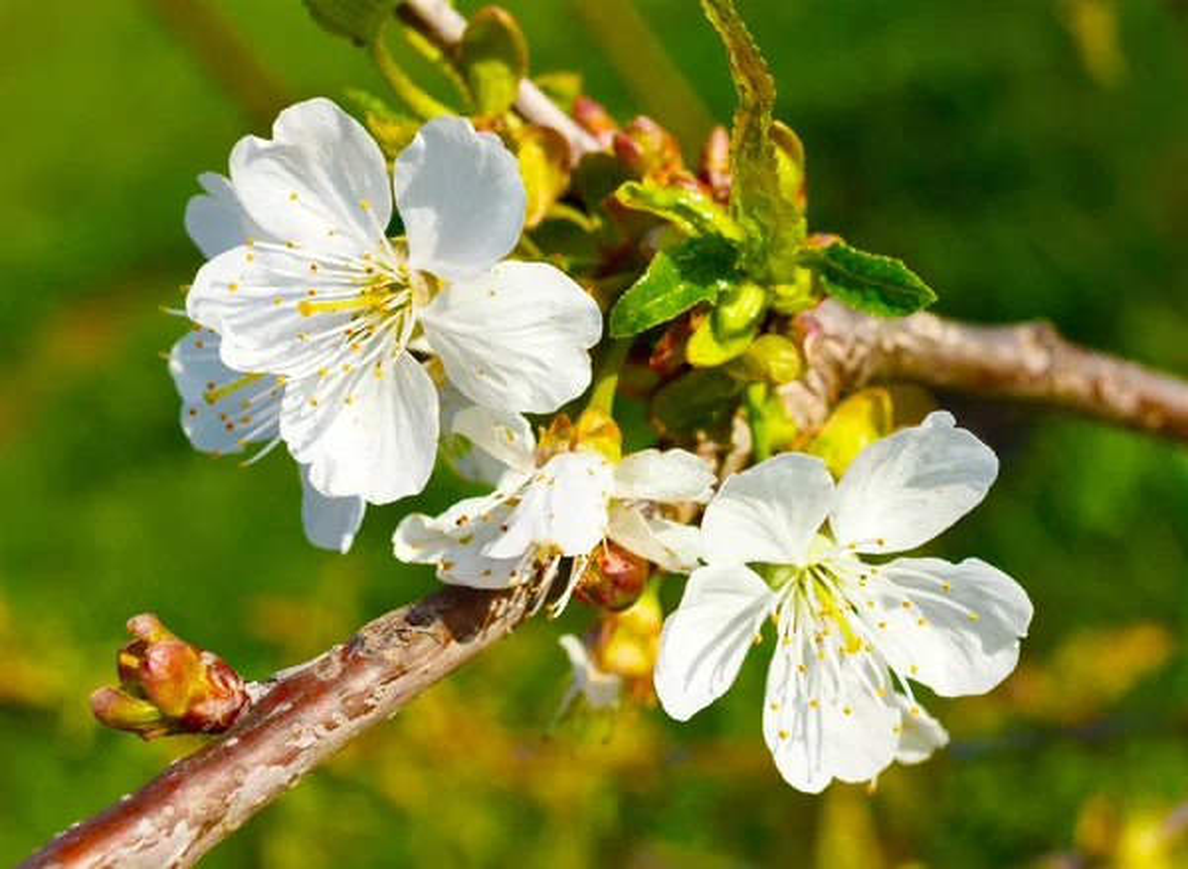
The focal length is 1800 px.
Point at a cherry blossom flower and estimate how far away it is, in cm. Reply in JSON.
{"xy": [385, 293], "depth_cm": 13.1}
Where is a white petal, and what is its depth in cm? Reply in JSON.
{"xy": [274, 309], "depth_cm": 13.1}
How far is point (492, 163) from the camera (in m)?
0.118
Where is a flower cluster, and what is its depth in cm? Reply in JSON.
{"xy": [567, 509], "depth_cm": 11.7}
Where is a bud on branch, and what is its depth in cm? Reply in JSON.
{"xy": [169, 685], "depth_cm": 11.2}
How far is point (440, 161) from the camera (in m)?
0.120
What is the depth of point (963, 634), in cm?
12.6
